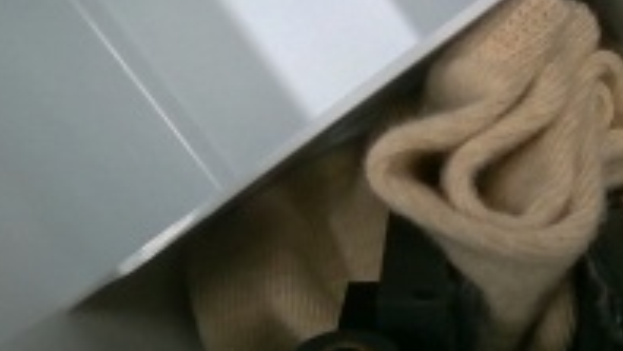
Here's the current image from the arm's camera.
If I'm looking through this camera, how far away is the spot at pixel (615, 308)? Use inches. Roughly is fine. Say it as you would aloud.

Three inches

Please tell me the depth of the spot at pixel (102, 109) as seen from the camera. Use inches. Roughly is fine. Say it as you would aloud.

Five inches

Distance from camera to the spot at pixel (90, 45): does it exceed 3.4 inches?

Yes

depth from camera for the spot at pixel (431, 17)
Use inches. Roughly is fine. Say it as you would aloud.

Five inches

